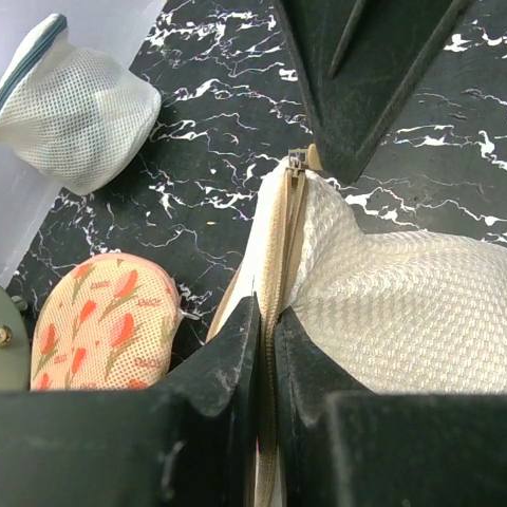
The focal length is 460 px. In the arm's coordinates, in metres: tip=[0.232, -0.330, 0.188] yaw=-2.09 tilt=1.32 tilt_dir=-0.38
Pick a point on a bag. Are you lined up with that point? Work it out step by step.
Bag: at (72, 110)
Where the gripper would land if lowered straight down: (412, 385)
Gap right in the image ≈ -0.271 m
Gap up in the image ≈ 0.266 m
Image right, in the arm's axes = (cos(yaw), sin(yaw)) = (cos(-2.09), sin(-2.09)) = (-0.496, -0.868)
Image up, in the arm's axes = (-sin(yaw), cos(yaw)) = (0.868, -0.496)
Move = gap right · image right + gap up · image up = -0.271 · (-0.496, -0.868) + 0.266 · (0.868, -0.496) = (0.365, 0.103) m
Goal = tip + move = (0.232, -0.330) + (0.365, 0.103) = (0.597, -0.227) m
Length of the move = √(0.365² + 0.103²) = 0.379 m
Lined up (within 0.02 m)? 0.379 ≥ 0.02, so no
